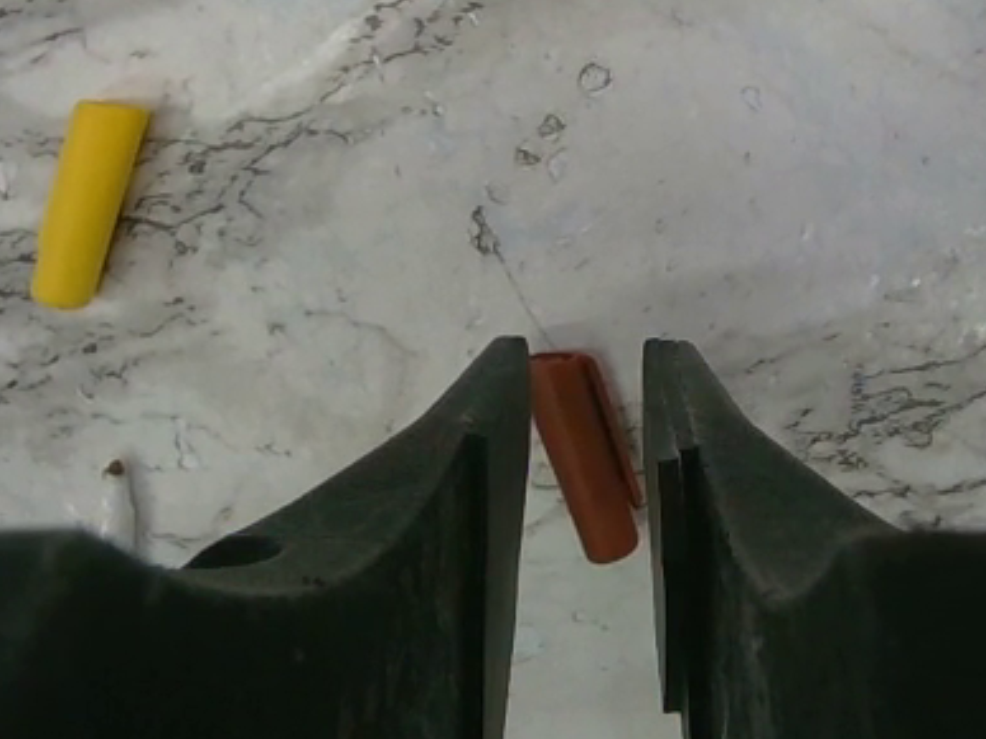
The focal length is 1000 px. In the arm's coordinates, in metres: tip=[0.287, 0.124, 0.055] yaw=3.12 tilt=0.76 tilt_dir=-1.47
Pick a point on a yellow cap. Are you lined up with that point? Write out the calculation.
Yellow cap: pixel (105, 130)
Where the gripper would land if lowered straight down: (617, 304)
Offset right in the picture ≈ -0.092 m
Offset up in the picture ≈ 0.033 m
Picture right, in the arm's axes = (cos(yaw), sin(yaw)) = (cos(3.12), sin(3.12)) = (-1.000, 0.022)
Picture up, in the arm's axes = (-sin(yaw), cos(yaw)) = (-0.022, -1.000)
Move = offset right * picture right + offset up * picture up = -0.092 * (-1.000, 0.022) + 0.033 * (-0.022, -1.000) = (0.091, -0.035) m
Goal = tip + move = (0.287, 0.124) + (0.091, -0.035) = (0.378, 0.089) m
Length of the move = sqrt(0.091^2 + (-0.035)^2) = 0.097 m
Lined up (within 0.02 m)? 0.097 >= 0.02, so no
